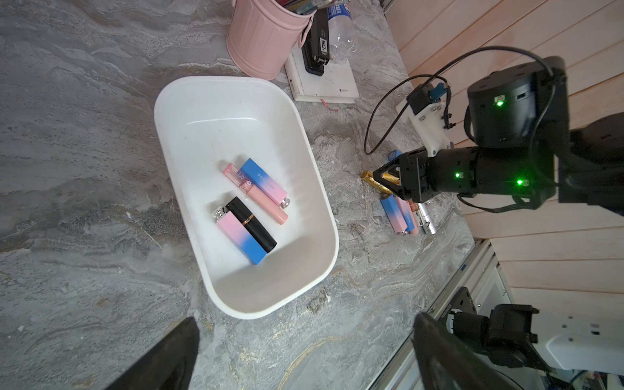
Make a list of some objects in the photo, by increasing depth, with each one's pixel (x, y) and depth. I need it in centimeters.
1. pink lip gloss tube: [227, 222], 25.9 cm
2. black lipstick tube: [237, 208], 27.1 cm
3. pink metal bucket: [262, 34], 27.8 cm
4. pink lip gloss tube: [237, 177], 28.4 cm
5. white plastic tray: [203, 124], 28.7 cm
6. black stapler: [315, 49], 36.0 cm
7. clear plastic bottle: [342, 31], 36.3 cm
8. white book: [337, 84], 41.1 cm

